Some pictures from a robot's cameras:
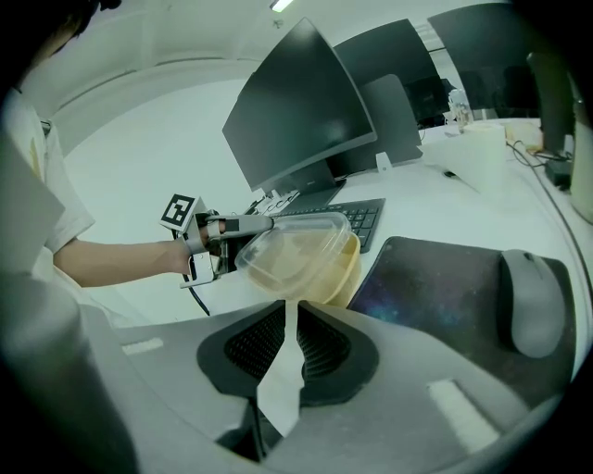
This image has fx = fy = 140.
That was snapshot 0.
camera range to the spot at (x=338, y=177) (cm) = 50.4
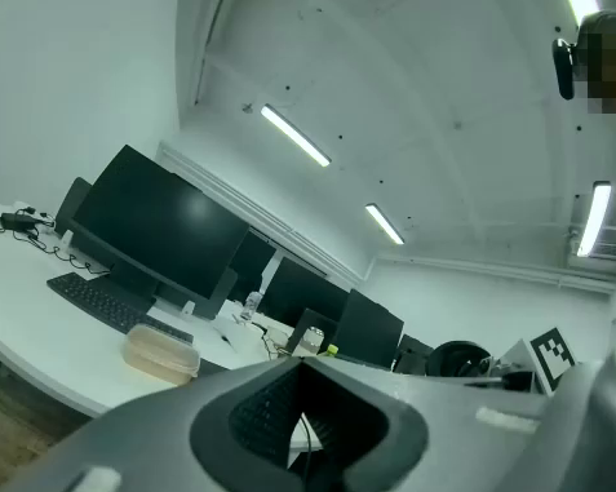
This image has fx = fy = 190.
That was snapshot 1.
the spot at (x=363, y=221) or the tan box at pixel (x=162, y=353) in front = tan box at pixel (x=162, y=353)
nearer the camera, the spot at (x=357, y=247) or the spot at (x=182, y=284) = spot at (x=182, y=284)
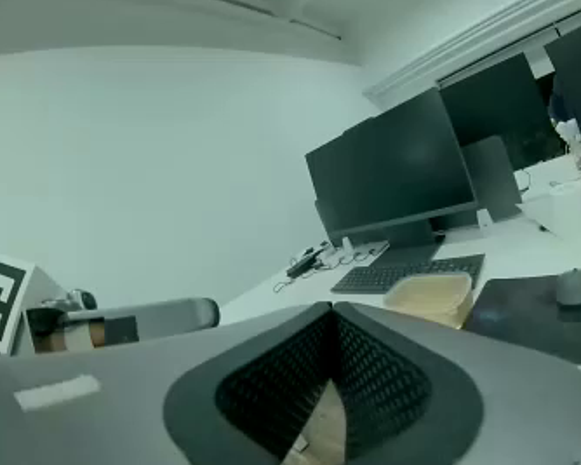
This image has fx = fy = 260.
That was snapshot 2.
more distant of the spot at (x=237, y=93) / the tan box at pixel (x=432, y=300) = spot at (x=237, y=93)
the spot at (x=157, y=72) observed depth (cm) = 169.2
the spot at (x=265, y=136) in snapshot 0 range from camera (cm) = 37.1
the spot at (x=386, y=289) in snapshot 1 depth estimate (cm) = 387.6
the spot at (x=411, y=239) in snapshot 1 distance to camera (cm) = 389.3
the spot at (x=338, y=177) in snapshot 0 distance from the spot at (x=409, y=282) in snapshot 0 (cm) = 47.1
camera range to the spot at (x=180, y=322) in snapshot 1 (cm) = 57.7
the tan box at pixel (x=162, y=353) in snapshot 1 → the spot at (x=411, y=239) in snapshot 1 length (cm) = 437.1
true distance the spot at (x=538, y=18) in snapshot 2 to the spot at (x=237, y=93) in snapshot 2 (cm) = 309.5
